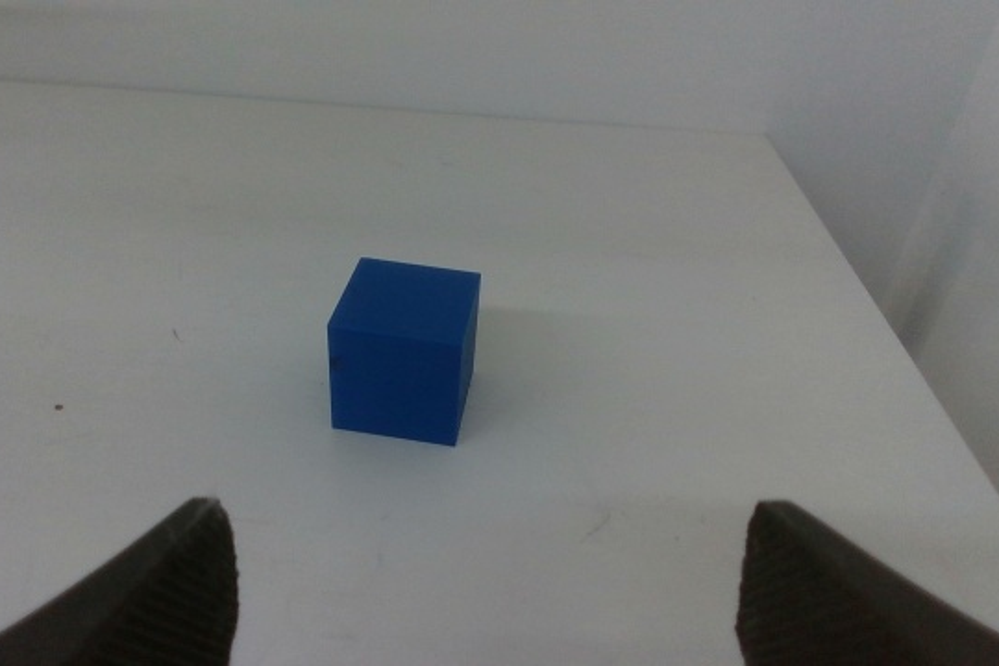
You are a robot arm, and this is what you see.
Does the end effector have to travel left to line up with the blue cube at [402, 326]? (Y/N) Y
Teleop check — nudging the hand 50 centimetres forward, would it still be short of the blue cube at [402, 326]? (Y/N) N
